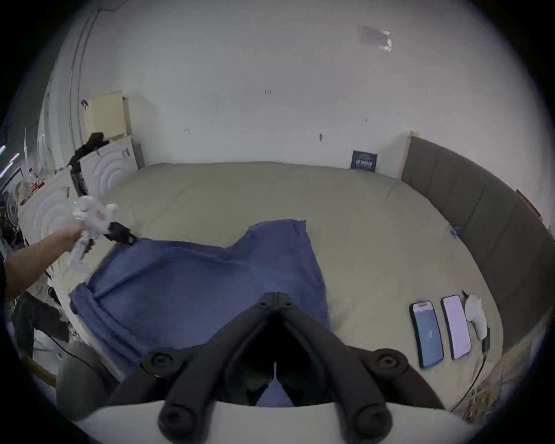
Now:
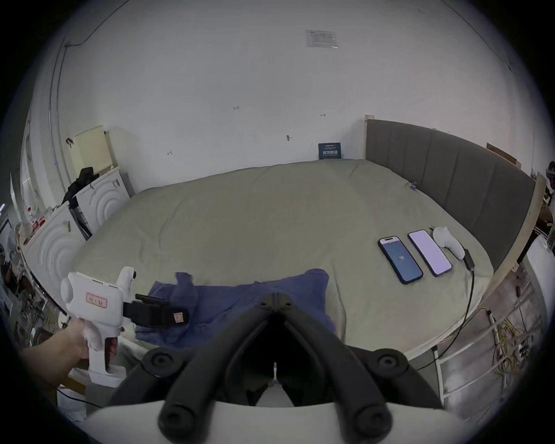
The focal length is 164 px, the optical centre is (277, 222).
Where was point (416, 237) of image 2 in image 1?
[449, 305]
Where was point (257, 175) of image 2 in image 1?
[279, 173]
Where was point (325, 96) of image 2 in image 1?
[371, 100]
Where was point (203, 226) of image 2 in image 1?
[198, 230]
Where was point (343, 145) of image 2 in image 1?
[380, 158]
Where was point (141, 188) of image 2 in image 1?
[152, 161]
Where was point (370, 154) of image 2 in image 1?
[407, 175]
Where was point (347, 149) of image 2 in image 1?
[382, 163]
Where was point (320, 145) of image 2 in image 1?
[355, 152]
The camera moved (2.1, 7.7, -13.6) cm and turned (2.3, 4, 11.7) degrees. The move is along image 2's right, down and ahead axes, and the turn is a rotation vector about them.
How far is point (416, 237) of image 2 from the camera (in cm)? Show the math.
Match in image 1: (449, 305)
Lens distortion: too large to triangulate
Depth by eye ~ 37.0 cm
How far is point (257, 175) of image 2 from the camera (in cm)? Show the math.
Match in image 1: (279, 173)
Lens distortion: small
Corrected for the turn = (279, 173) rotated by (-2.3, -4, -11.7) degrees = (258, 182)
Parallax in y = 182 - 175 = 7 px, too small to triangulate
Depth by eye ~ 96.9 cm
